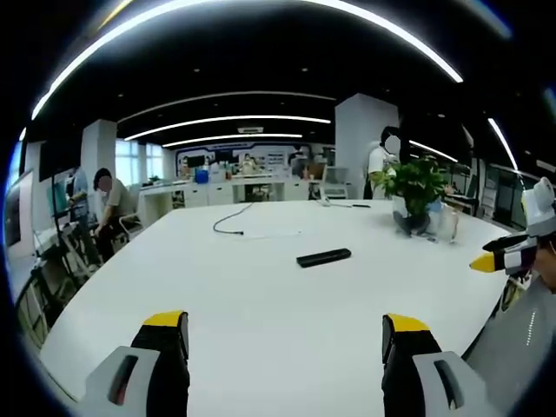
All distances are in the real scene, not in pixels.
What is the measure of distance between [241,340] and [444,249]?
672 millimetres

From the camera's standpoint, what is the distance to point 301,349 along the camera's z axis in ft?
0.701

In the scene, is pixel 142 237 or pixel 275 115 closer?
pixel 142 237

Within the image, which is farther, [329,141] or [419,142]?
[329,141]

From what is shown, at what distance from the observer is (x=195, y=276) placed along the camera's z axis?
0.376m

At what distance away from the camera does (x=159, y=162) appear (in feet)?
12.822

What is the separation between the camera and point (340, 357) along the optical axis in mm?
194

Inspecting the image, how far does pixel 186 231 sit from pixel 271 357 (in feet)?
2.027

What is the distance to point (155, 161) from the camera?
3.798m

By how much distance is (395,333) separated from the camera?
0.071m

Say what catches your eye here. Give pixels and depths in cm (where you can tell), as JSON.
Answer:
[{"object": "dark cable", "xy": [228, 231]}, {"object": "big white table", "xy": [261, 295], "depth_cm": 33.1}, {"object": "black remote control", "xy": [323, 257], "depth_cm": 45.4}]

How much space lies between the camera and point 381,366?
16.7 centimetres

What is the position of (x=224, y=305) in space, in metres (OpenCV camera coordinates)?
(-0.115, 0.150, 0.298)

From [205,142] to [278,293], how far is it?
539.5 centimetres

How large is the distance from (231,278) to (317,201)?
2.932 ft

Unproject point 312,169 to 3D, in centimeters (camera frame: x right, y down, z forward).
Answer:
(40.6, -88.0, 292.4)

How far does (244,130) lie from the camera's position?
14.876ft

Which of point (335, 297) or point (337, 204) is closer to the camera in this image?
point (335, 297)
